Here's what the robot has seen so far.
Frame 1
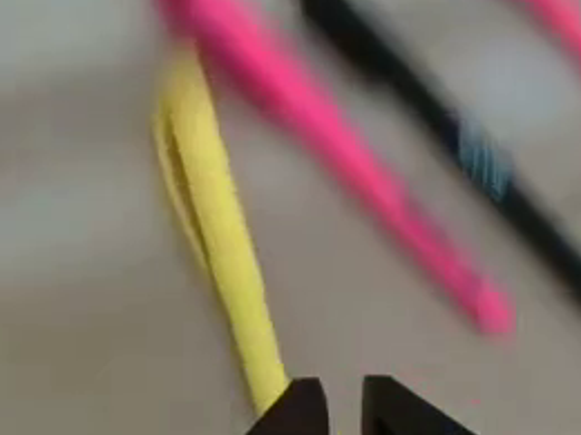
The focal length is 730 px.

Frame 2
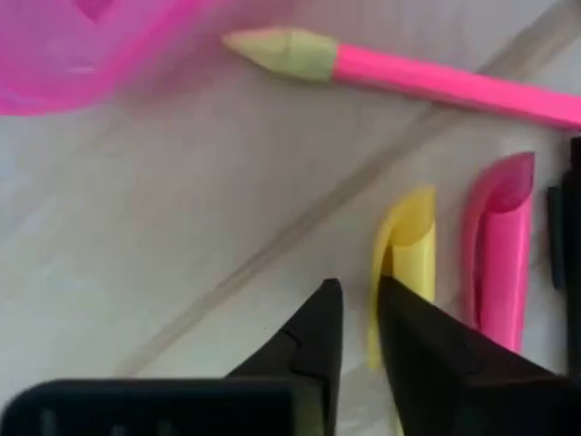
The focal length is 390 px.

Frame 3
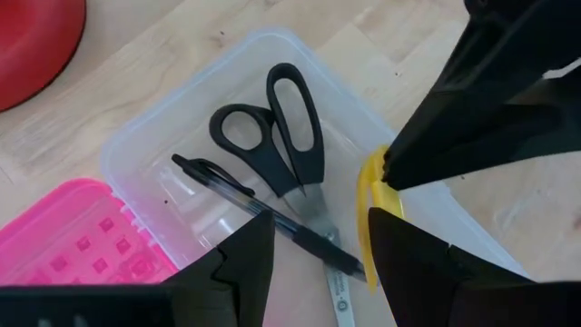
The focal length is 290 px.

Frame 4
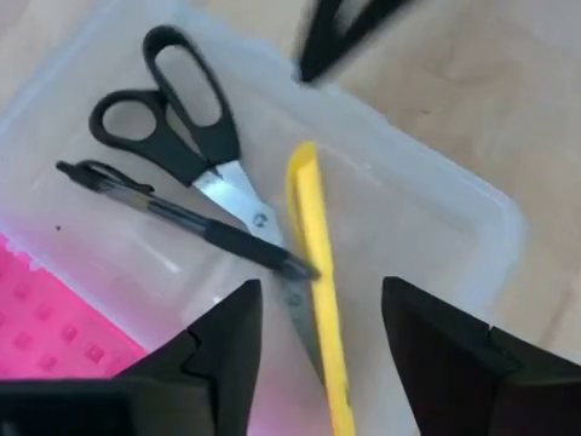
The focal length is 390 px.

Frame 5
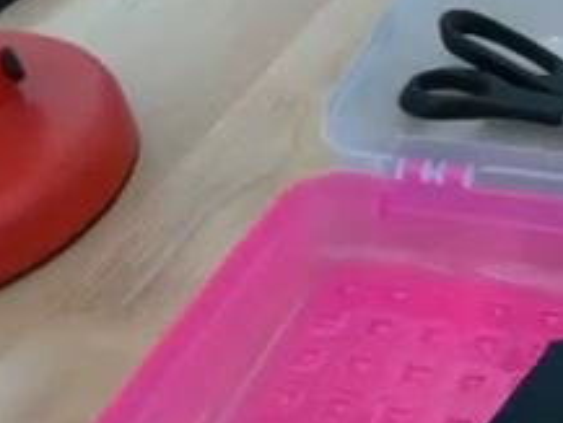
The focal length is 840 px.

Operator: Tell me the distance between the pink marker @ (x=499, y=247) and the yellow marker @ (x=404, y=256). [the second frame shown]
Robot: Approximately 22mm
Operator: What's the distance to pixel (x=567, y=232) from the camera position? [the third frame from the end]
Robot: Approximately 187mm
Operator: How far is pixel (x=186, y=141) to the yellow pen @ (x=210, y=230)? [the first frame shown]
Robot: Approximately 23mm
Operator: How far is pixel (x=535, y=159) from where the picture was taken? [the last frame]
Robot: Approximately 279mm
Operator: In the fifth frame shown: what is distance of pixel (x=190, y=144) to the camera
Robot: Approximately 365mm
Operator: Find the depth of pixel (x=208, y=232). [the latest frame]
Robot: Approximately 322mm
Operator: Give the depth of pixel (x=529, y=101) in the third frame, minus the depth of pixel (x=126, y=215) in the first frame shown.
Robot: -99mm
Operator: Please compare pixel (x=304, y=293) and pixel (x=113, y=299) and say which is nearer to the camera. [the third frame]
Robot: Pixel (x=113, y=299)
